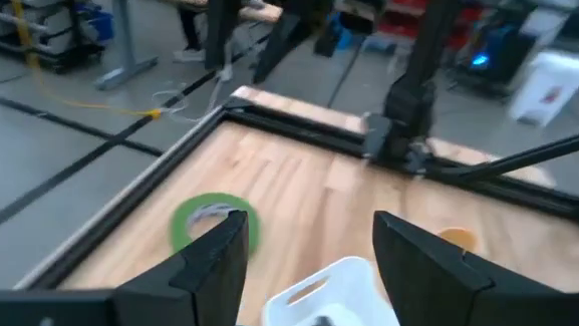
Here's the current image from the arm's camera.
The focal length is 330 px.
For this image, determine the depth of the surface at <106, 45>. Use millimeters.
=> Roughly 3023 mm from the viewpoint.
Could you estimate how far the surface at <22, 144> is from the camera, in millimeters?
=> The depth is 1794 mm.
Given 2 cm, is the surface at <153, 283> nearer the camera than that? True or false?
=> False.
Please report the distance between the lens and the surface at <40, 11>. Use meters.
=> Roughly 2.272 m.
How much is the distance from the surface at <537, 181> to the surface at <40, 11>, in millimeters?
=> They're about 2996 mm apart.
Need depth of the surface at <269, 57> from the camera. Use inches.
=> About 9.5 in.
